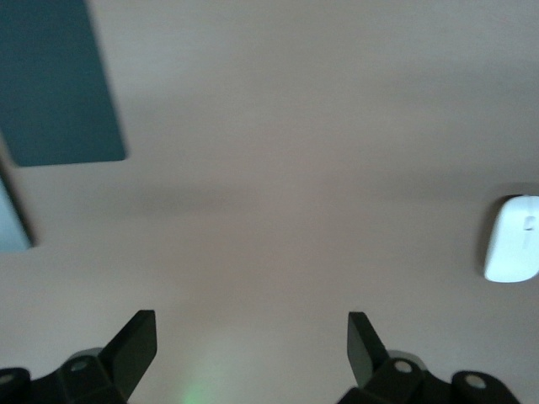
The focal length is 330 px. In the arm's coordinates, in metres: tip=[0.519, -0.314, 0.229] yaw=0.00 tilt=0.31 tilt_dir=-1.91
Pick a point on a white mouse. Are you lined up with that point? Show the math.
White mouse: pixel (511, 261)
Spot straight below the gripper: (283, 184)
Gap right in the picture ~ 0.262 m
Gap up in the picture ~ -0.082 m
Picture right, in the arm's axes = (cos(yaw), sin(yaw)) = (cos(0.00), sin(0.00)) = (1.000, 0.000)
Picture up, in the arm's axes = (-sin(yaw), cos(yaw)) = (0.000, 1.000)
Move = gap right * picture right + gap up * picture up = 0.262 * (1.000, 0.000) + (-0.082) * (0.000, 1.000) = (0.262, -0.082) m
Goal = tip + move = (0.519, -0.314) + (0.262, -0.082) = (0.781, -0.396) m
Distance to move = sqrt(0.262**2 + (-0.082)**2) = 0.275 m
Lined up (within 0.02 m)? 0.275 >= 0.02, so no
